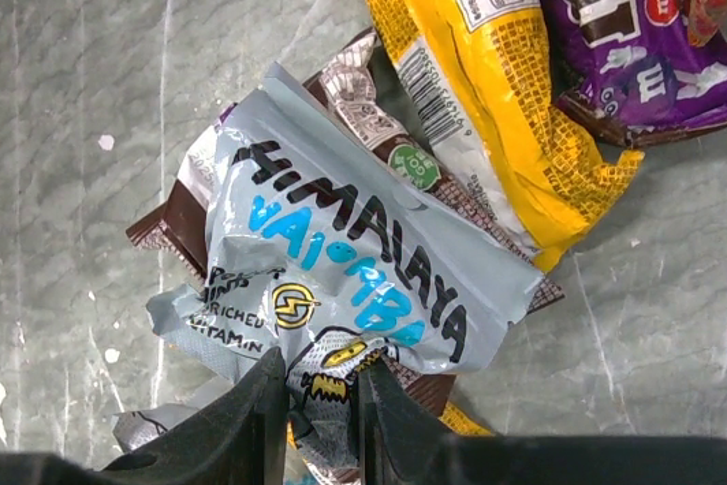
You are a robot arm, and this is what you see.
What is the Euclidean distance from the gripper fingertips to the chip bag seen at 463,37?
~9.8 cm
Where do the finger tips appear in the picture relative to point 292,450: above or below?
above
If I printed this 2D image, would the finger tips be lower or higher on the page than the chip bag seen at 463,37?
lower
